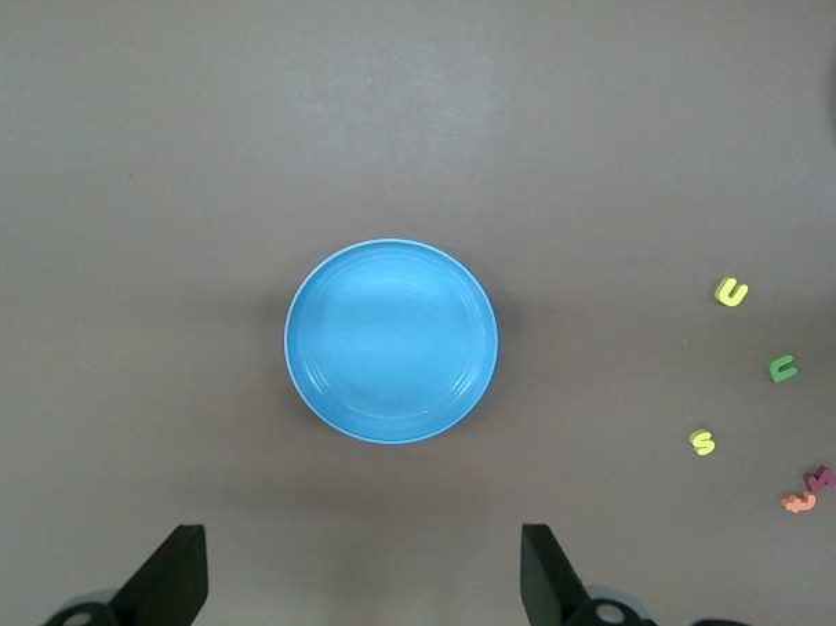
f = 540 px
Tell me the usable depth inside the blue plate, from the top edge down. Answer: 0.8 inches.
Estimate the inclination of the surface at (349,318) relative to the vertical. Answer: 89 degrees.
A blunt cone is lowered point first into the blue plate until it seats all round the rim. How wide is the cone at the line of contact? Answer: 7.3 inches.
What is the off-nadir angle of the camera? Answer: 13 degrees.
